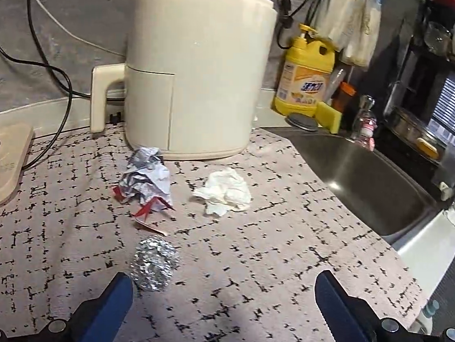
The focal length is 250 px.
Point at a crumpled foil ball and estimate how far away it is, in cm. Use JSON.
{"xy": [154, 264], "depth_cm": 20.3}
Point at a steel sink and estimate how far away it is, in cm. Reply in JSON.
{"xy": [366, 185], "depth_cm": 59.6}
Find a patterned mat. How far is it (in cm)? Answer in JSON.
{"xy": [223, 333], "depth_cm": 19.7}
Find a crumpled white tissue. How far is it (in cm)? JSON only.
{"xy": [225, 191], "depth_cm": 31.7}
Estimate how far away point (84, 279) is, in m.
0.21
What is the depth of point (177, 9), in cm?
22.2
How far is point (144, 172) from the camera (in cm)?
26.8
